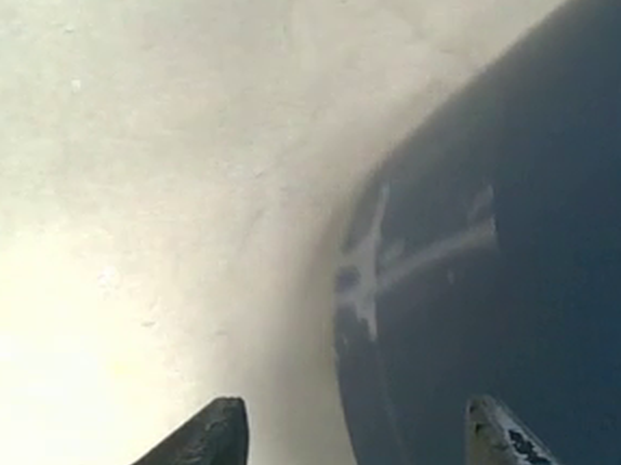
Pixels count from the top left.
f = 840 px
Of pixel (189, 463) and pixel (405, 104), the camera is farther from pixel (405, 104).
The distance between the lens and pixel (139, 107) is 27.4 cm.
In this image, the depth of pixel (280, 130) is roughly 29.2 cm.
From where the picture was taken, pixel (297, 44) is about 29.3 cm away.
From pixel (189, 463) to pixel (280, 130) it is 19.5 cm.
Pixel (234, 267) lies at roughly 28.8 cm from the camera.
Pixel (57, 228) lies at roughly 26.6 cm from the camera.
